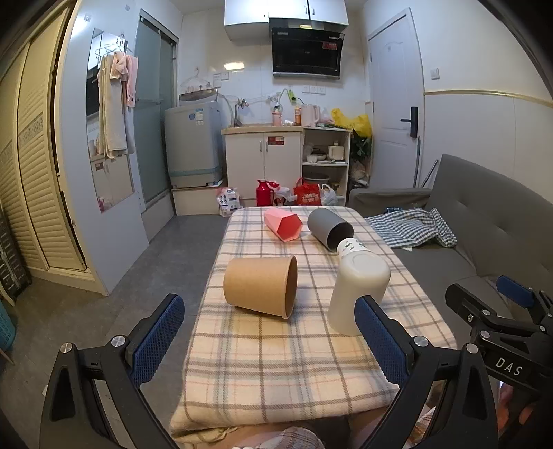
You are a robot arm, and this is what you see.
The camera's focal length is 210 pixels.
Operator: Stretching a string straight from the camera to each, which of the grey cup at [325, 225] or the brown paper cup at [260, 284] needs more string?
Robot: The grey cup.
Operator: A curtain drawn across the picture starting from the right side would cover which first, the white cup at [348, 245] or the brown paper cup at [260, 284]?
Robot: The white cup.
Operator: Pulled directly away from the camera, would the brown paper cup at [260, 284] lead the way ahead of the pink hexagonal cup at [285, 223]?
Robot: No.
